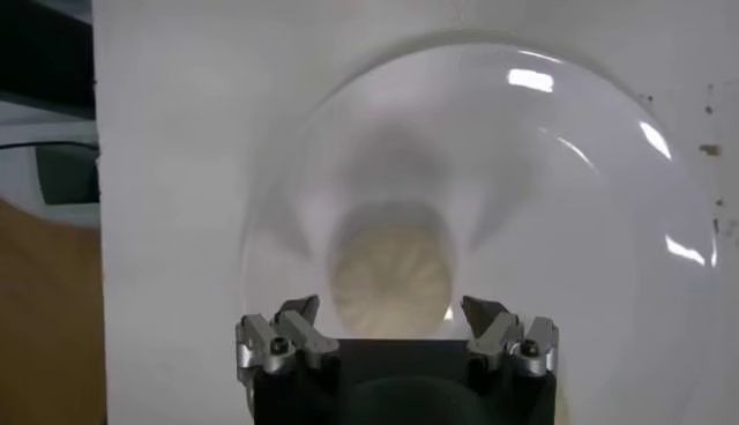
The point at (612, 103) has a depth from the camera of 254 millimeters.
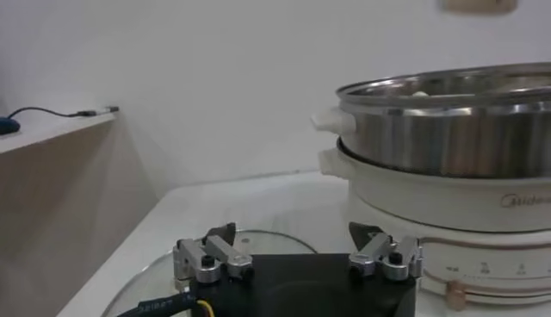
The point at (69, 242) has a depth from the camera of 783 millimeters.
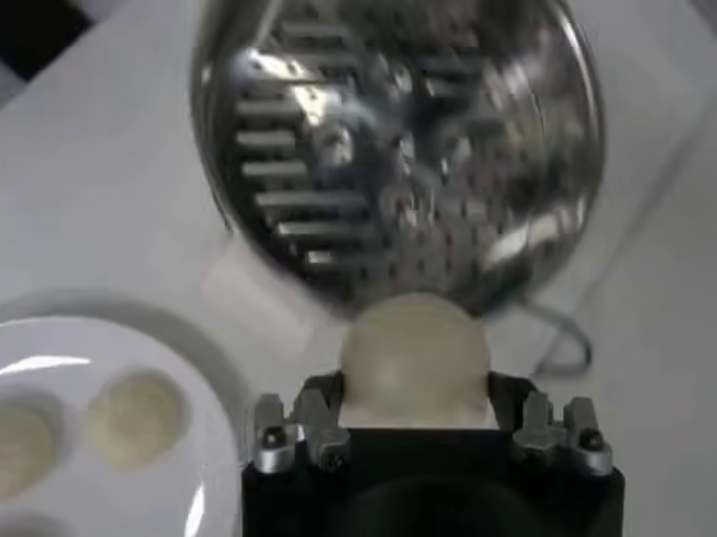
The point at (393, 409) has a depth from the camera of 213 millimeters.
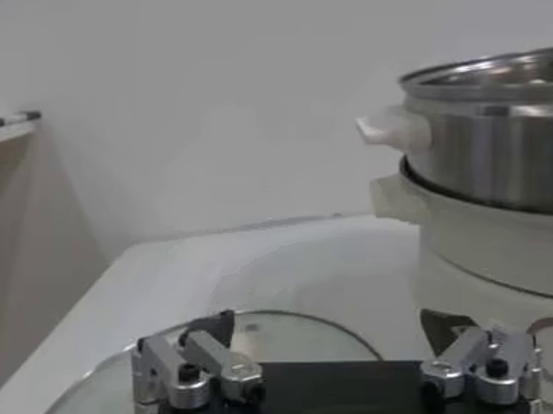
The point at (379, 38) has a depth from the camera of 630 millimeters.
